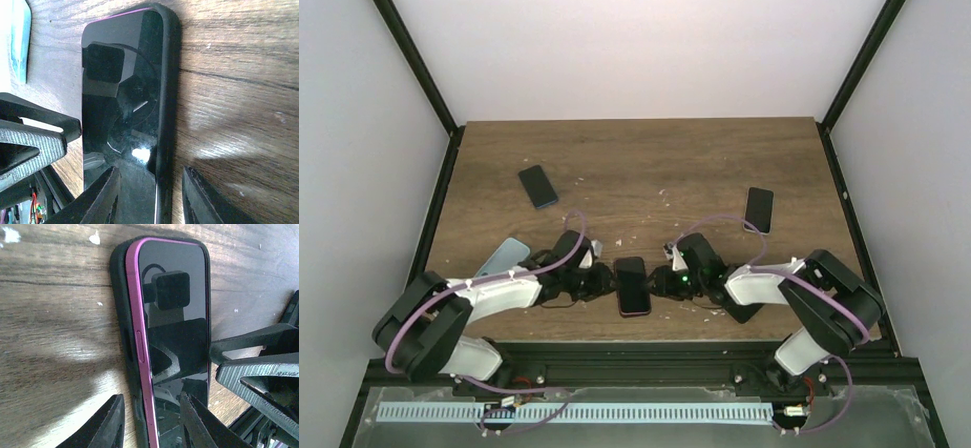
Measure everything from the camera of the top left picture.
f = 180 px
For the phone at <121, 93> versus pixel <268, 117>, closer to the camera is pixel <268, 117>.
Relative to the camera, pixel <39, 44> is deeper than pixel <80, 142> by 6.8 cm.
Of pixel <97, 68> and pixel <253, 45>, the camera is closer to pixel <253, 45>.
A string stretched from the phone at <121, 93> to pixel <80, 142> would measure 11.5 cm.
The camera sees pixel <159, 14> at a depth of 8.4 cm.
